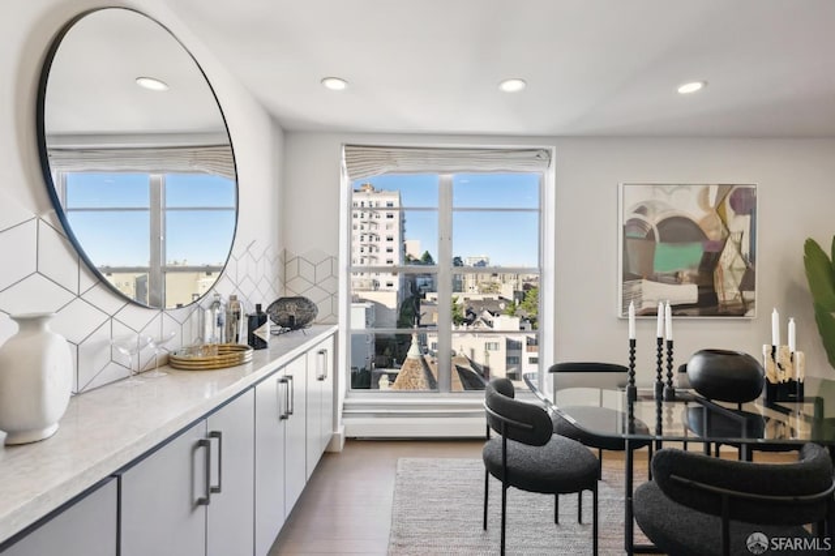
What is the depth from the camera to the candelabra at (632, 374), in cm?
192.4
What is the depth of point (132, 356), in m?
1.421
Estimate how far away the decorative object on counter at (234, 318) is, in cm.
200.4
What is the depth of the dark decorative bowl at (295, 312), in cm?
255.5
